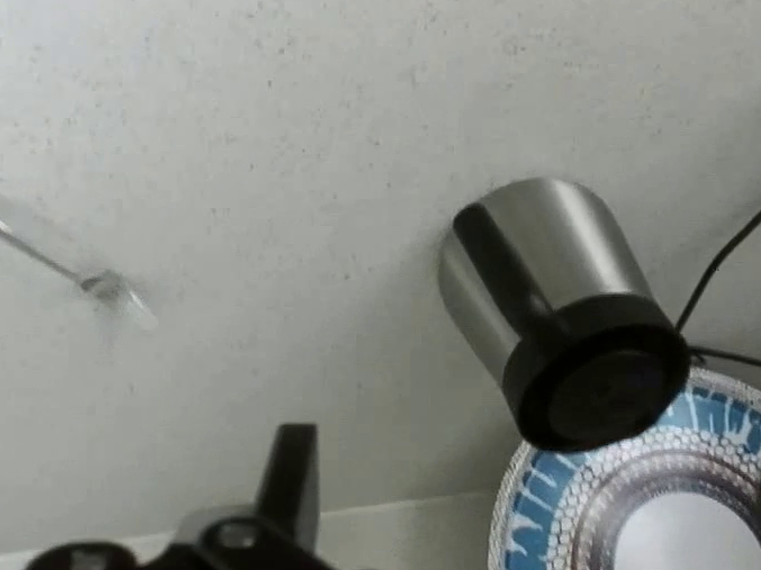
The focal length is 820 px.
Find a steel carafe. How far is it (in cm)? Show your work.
Pixel: (555, 283)
Edge pixels: (489, 193), (630, 437)
Apparent span = √((630 − 489)² + (437 − 193)²) = 282 px
Actual span ≈ 21.7 cm
Distance = focal length × actual span ÷ apparent span = 820 × 21.7 ÷ 282 = 63.1 cm
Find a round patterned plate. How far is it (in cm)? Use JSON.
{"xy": [689, 563], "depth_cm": 82.0}
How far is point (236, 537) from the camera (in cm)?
11.4
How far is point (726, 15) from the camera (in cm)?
58.9
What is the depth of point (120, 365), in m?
0.689
